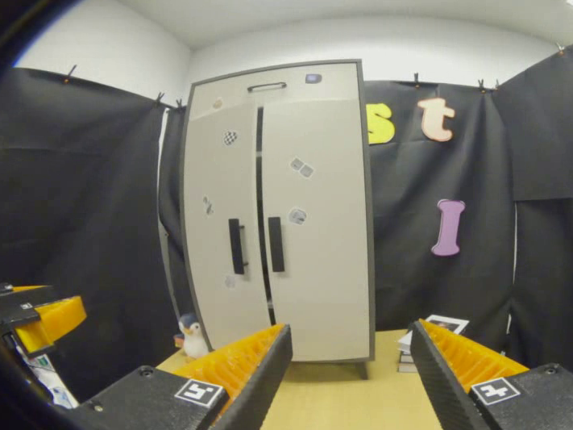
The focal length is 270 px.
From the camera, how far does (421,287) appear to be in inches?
40.46

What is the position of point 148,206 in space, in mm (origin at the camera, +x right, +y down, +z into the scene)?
(-717, -53, 1180)

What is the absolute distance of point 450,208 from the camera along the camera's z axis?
0.989 m

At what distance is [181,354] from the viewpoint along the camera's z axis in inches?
30.03

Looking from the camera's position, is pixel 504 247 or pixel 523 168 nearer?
pixel 523 168

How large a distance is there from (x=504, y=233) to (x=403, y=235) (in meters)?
0.524

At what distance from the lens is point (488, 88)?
0.923 meters

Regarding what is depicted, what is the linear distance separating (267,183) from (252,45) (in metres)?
1.660

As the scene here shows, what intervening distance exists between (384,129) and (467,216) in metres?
0.618

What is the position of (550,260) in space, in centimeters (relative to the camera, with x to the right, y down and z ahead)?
(103.4, 20.3, 58.7)

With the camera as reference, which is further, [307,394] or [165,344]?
[165,344]

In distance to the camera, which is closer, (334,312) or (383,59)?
(334,312)

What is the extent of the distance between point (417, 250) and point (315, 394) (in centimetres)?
82.5

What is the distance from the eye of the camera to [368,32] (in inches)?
47.04

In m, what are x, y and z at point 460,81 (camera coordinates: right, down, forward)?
(0.912, -0.894, 1.003)

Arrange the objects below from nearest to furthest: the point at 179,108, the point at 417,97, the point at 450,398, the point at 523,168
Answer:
the point at 450,398
the point at 523,168
the point at 417,97
the point at 179,108

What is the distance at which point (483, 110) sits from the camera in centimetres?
93.5

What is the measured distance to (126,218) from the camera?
3.451 ft

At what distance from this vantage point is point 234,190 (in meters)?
0.593

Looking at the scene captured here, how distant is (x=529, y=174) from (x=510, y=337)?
0.976m

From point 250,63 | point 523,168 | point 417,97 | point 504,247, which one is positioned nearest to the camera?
point 523,168

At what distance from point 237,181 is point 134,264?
862 mm

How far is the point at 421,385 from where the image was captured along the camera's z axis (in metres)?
0.521
